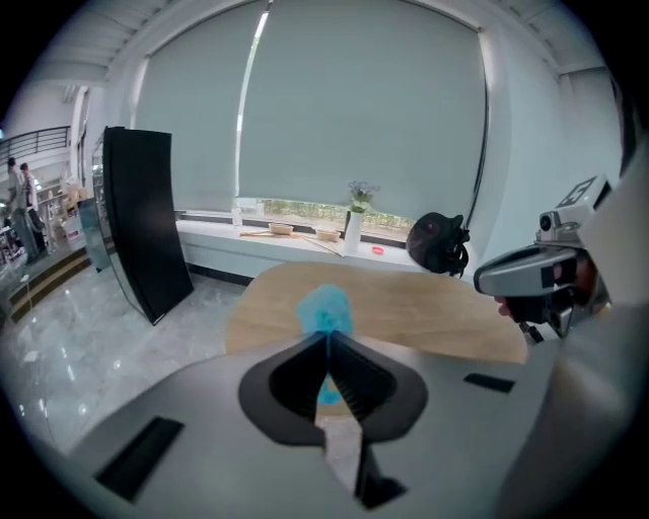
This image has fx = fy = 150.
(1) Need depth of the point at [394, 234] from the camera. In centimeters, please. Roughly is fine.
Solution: around 114 centimeters
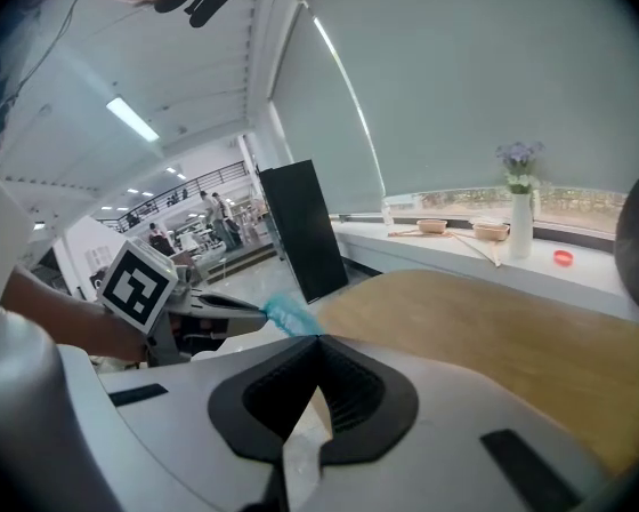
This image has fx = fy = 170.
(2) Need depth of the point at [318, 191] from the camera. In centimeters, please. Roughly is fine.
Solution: around 119 centimeters
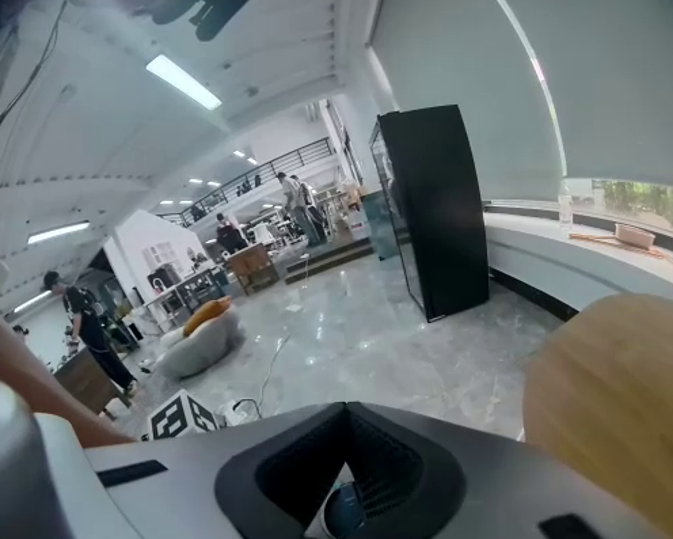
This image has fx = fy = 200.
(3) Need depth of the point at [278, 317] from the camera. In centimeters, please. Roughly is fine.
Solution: around 193 centimeters
